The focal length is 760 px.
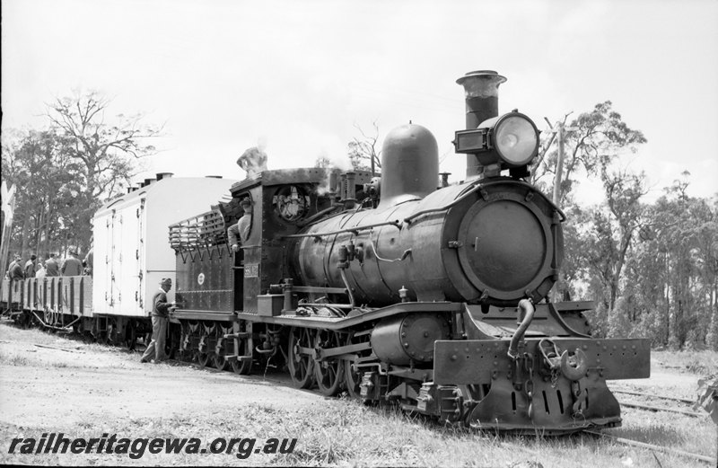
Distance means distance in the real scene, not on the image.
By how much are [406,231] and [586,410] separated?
265 centimetres

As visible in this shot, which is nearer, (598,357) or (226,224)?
(598,357)

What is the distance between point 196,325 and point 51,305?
34.5 feet

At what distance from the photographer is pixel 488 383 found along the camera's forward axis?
702cm

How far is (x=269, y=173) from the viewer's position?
1139 cm

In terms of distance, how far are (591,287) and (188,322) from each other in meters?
15.5

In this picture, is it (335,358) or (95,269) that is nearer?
(335,358)

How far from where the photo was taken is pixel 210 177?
16.4 meters

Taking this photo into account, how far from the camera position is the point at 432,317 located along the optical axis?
7.80m

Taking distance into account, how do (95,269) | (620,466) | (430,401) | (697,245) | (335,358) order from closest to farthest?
1. (620,466)
2. (430,401)
3. (335,358)
4. (95,269)
5. (697,245)

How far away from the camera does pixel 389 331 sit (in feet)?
25.7

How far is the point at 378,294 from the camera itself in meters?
9.23

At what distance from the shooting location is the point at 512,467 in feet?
18.8

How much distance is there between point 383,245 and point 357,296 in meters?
1.16

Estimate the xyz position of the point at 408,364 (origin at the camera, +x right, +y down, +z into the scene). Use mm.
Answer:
(512, 1338, 7836)

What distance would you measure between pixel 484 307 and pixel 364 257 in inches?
75.8

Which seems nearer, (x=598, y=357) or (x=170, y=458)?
(x=170, y=458)

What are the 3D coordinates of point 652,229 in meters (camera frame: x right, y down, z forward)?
(9.54, -0.15, 24.73)

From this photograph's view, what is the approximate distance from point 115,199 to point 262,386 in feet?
31.3

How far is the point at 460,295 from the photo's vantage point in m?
7.76

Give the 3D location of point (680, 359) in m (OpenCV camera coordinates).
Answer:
(7.42, 2.90, 17.58)

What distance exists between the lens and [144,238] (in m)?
15.5

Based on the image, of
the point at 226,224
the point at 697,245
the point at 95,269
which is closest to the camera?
the point at 226,224
